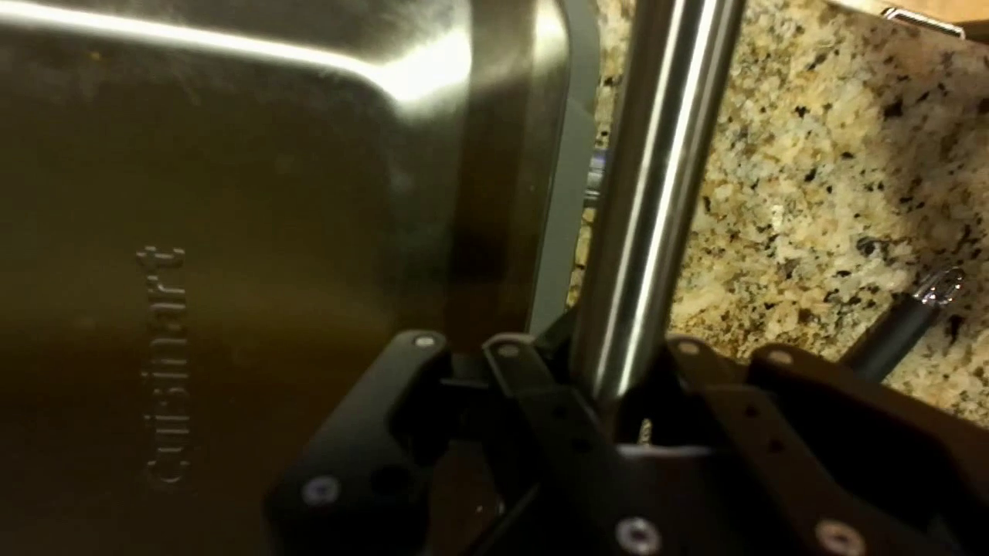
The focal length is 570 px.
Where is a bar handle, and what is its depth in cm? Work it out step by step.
Location: (657, 177)
Edges: (602, 198), (690, 215)
Span in pixels = sqrt((690 - 602)^2 + (215 - 198)^2) = 90 px
True span: about 1.8 cm
Depth = focal length * true span / span in pixels = 570 * 1.8 / 90 = 11.4 cm
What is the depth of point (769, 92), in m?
0.314
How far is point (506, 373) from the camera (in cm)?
11.6
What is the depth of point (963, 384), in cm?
39.6
